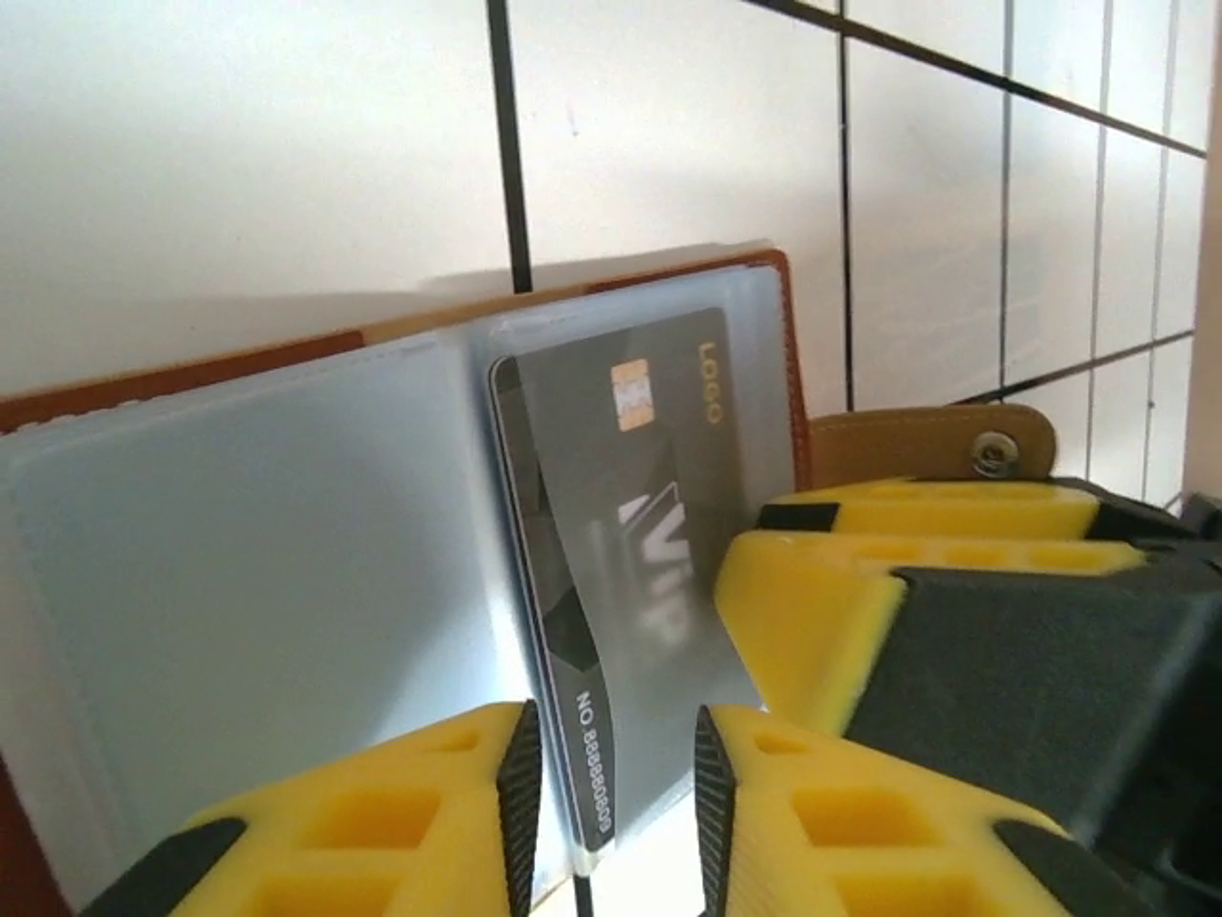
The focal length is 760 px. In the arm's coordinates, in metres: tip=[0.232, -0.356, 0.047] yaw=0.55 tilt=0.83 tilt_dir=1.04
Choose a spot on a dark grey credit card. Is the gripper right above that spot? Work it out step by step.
Dark grey credit card: pixel (625, 411)
Where the gripper would land: (478, 670)
Error right in the image ≈ 0.028 m
Error up in the image ≈ 0.039 m
Image right, in the arm's axes = (cos(yaw), sin(yaw)) = (cos(0.55), sin(0.55)) = (0.853, 0.523)
Image up, in the arm's axes = (-sin(yaw), cos(yaw)) = (-0.523, 0.853)
Move = error right · image right + error up · image up = 0.028 · (0.853, 0.523) + 0.039 · (-0.523, 0.853) = (0.003, 0.048) m
New position = tip + move = (0.232, -0.356) + (0.003, 0.048) = (0.235, -0.308) m
Length of the move = √(0.003² + 0.048²) = 0.048 m
Lined up (within 0.02 m)? 0.048 ≥ 0.02, so no
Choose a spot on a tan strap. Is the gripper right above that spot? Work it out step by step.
Tan strap: pixel (936, 444)
Where the gripper would land: (478, 670)
Error right in the image ≈ 0.106 m
Error up in the image ≈ 0.030 m
Image right, in the arm's axes = (cos(yaw), sin(yaw)) = (cos(0.55), sin(0.55)) = (0.853, 0.523)
Image up, in the arm's axes = (-sin(yaw), cos(yaw)) = (-0.523, 0.853)
Move = error right · image right + error up · image up = 0.106 · (0.853, 0.523) + 0.030 · (-0.523, 0.853) = (0.075, 0.081) m
New position = tip + move = (0.232, -0.356) + (0.075, 0.081) = (0.307, -0.275) m
Length of the move = √(0.075² + 0.081²) = 0.110 m
Lined up (within 0.02 m)? 0.110 ≥ 0.02, so no
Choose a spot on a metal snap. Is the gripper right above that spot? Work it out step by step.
Metal snap: pixel (995, 449)
Where the gripper would land: (478, 670)
Error right in the image ≈ 0.111 m
Error up in the image ≈ 0.029 m
Image right, in the arm's axes = (cos(yaw), sin(yaw)) = (cos(0.55), sin(0.55)) = (0.853, 0.523)
Image up, in the arm's axes = (-sin(yaw), cos(yaw)) = (-0.523, 0.853)
Move = error right · image right + error up · image up = 0.111 · (0.853, 0.523) + 0.029 · (-0.523, 0.853) = (0.080, 0.083) m
New position = tip + move = (0.232, -0.356) + (0.080, 0.083) = (0.312, -0.273) m
Length of the move = √(0.080² + 0.083²) = 0.115 m
Lined up (within 0.02 m)? 0.115 ≥ 0.02, so no
